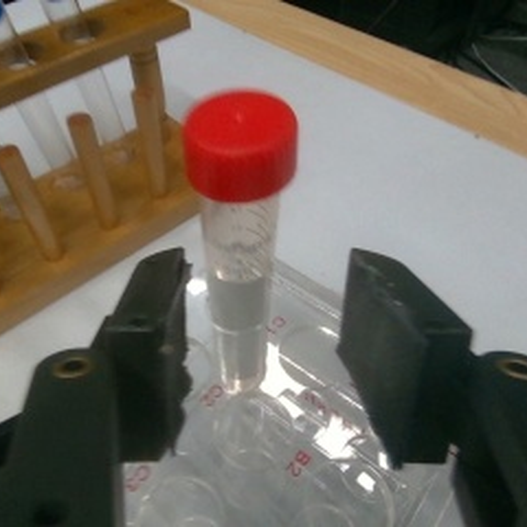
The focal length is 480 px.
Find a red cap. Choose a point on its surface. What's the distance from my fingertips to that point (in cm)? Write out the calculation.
Where the fingertips would meet: pixel (256, 291), depth ≈ 11.2 cm
Red cap: pixel (240, 126), depth ≈ 8.2 cm
Forward = object depth - fingertip depth = 8.2 - 11.2 = -3.0 cm
Right of the fingertips ≈ -0.5 cm
Down from the fingertips ≈ -3.0 cm
Straight-line distance = √(forward² + right² + down²) = √((-3.0)² + (-0.5)² + (-3.0)²) = 4.3 cm
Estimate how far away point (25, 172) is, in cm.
17.7
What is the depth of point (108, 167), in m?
0.254
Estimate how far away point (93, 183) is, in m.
0.204
